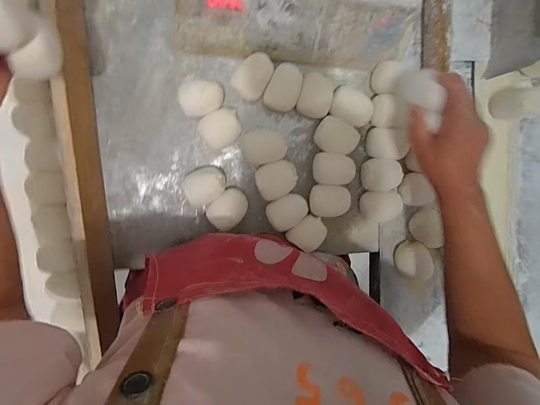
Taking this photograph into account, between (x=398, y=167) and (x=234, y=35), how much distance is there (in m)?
0.312

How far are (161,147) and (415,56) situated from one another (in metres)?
0.431

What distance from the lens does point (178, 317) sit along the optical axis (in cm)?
25.9

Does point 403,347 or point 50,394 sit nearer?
point 50,394

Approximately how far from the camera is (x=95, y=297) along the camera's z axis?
0.434 meters

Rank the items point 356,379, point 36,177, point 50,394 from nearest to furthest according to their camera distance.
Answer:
1. point 50,394
2. point 356,379
3. point 36,177

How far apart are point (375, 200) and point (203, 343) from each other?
0.363 m

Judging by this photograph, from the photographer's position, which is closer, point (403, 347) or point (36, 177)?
point (403, 347)

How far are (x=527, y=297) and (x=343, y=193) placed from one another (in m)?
0.415

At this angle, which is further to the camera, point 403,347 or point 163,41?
point 163,41

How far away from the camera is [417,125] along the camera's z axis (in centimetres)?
38.8

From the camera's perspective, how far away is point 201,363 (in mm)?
227

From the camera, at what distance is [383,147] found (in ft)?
1.572

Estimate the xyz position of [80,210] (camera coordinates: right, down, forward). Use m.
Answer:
(-0.254, 0.011, 0.413)

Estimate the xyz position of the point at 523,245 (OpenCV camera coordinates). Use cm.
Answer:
(45.5, 7.8, 55.5)

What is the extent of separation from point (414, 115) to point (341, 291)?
9.38 inches

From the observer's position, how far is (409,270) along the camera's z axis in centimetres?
50.9

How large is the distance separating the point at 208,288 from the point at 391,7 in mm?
426

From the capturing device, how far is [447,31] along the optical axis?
465mm

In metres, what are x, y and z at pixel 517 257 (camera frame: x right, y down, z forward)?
(0.444, 0.098, 0.554)

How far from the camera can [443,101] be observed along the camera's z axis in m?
0.362

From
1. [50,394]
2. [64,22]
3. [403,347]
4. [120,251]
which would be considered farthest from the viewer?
[120,251]

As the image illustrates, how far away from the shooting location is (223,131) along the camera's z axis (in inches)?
17.92
